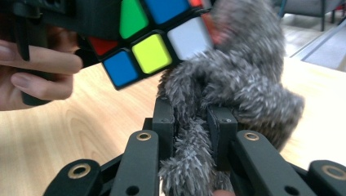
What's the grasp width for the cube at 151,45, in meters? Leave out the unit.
0.016
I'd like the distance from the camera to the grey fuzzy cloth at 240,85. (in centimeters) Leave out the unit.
10.2
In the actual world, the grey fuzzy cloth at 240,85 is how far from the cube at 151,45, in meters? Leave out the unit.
0.056
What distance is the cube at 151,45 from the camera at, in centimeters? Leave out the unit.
8.2
